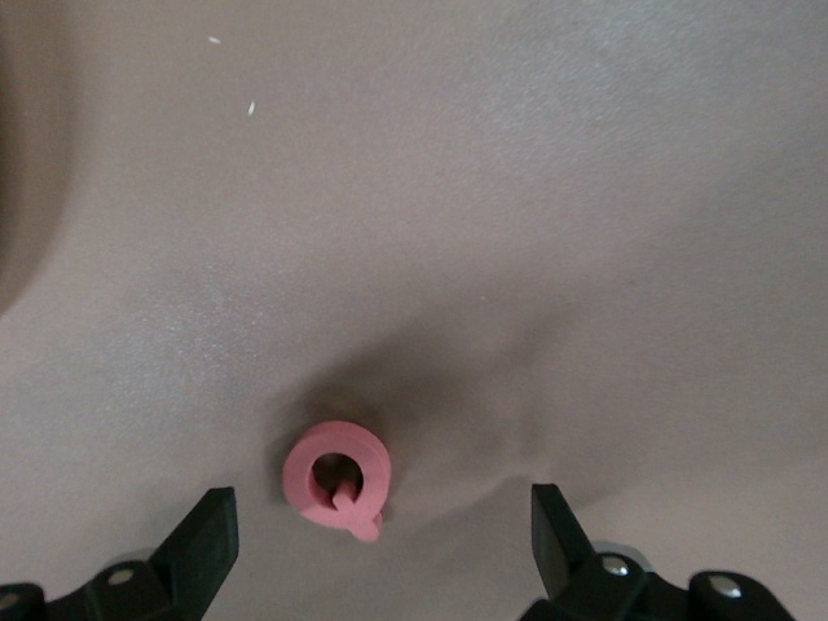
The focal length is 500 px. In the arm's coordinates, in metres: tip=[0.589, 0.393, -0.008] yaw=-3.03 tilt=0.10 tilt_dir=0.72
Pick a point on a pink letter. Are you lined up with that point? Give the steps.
Pink letter: at (338, 481)
Going straight down, the gripper lands at: (384, 494)
Gap right in the picture ≈ -0.014 m
Gap up in the picture ≈ 0.006 m
Picture right, in the arm's axes = (cos(yaw), sin(yaw)) = (cos(-3.03), sin(-3.03)) = (-0.994, -0.111)
Picture up, in the arm's axes = (-sin(yaw), cos(yaw)) = (0.111, -0.994)
Move = gap right · picture right + gap up · picture up = -0.014 · (-0.994, -0.111) + 0.006 · (0.111, -0.994) = (0.015, -0.004) m
Goal = tip + move = (0.589, 0.393) + (0.015, -0.004) = (0.604, 0.389) m
Distance to move = √(0.015² + (-0.004)²) = 0.016 m
Lined up (within 0.02 m)? 0.016 < 0.02, so yes
